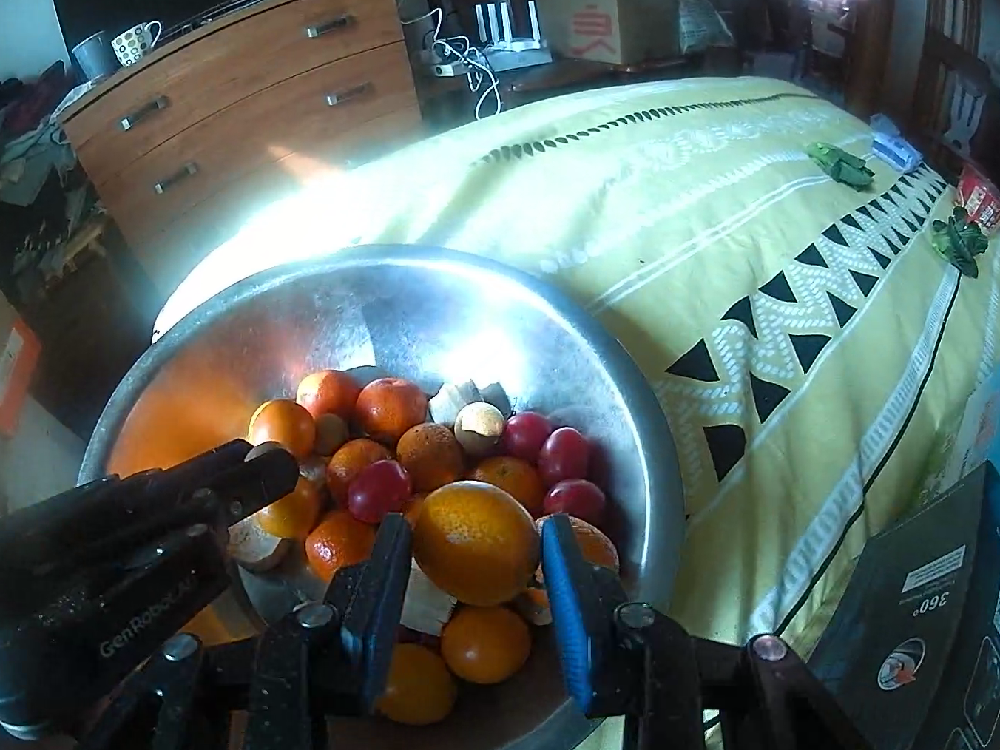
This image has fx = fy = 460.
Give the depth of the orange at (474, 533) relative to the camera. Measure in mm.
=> Close to 110 mm.
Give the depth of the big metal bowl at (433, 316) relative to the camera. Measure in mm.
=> Close to 259 mm.
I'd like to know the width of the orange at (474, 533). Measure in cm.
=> 3 cm wide.
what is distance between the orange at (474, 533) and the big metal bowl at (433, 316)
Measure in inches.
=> Just about 7 in.
